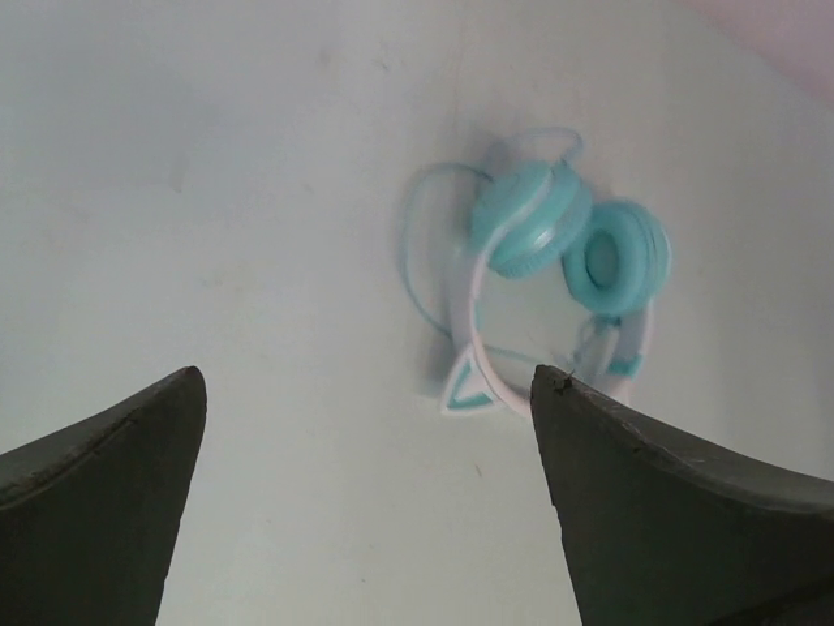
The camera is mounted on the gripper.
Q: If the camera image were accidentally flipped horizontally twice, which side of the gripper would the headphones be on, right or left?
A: right
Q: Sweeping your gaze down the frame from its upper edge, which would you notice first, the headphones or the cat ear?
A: the headphones
